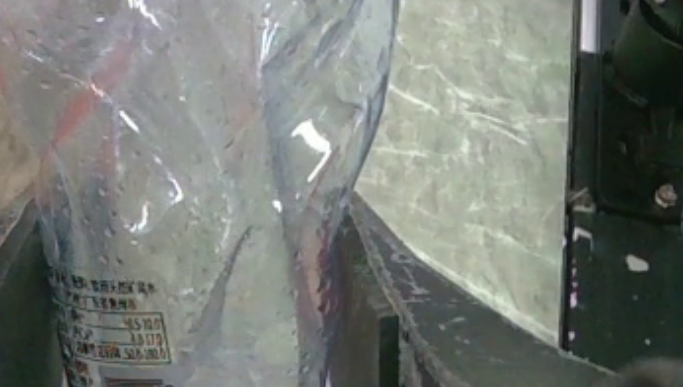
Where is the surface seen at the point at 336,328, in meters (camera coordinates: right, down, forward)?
(-0.001, 0.020, 0.129)

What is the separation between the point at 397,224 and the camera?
48.7 centimetres

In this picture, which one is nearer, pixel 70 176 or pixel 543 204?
pixel 70 176

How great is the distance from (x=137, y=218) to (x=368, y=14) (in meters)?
0.04

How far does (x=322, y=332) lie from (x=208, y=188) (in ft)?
0.11

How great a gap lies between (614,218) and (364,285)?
16.41 inches

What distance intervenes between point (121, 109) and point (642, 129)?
456 millimetres

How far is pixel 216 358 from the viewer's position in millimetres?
121

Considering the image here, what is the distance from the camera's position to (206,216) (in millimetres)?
111

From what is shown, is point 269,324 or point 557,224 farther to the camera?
point 557,224

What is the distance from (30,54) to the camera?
0.340 feet

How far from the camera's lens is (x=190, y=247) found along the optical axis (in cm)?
11.2

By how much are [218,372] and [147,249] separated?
23 mm

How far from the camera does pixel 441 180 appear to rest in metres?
0.50

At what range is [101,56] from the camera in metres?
0.10

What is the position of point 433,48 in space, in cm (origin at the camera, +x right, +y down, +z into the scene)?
(5.8, -9.5, 55.8)

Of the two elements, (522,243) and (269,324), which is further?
(522,243)

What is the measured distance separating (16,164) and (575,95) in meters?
0.34

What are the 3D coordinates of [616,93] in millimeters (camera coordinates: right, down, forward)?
(163, -61, 527)

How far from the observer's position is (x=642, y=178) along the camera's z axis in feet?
1.64

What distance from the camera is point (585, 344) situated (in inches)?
17.88
